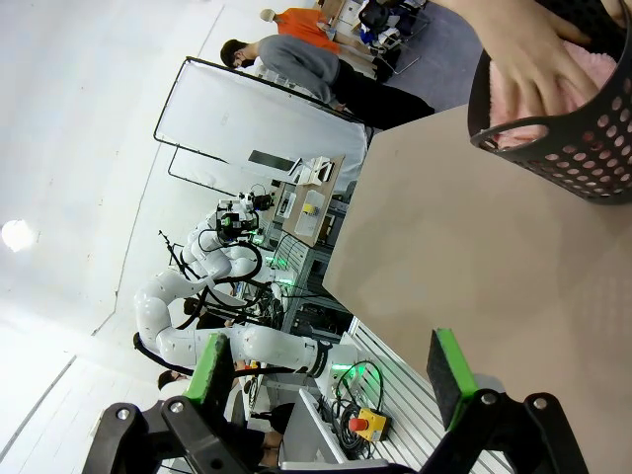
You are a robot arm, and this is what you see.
Q: The spot at (529,212) vs the spot at (409,436): is the first one nearer the camera?
A: yes
Q: In this image, which is closer: the spot at (76,372) or the spot at (436,215)?
A: the spot at (436,215)
Q: How far away from the viewer does the spot at (447,96) sit? Roughly is fine.
A: about 8 ft
Q: Depth estimate for the spot at (79,141), please. Roughly is fine.
A: about 11 ft
Q: What's the distance from my viewpoint to the spot at (241,158)? Roughly is fine.
A: about 12 ft
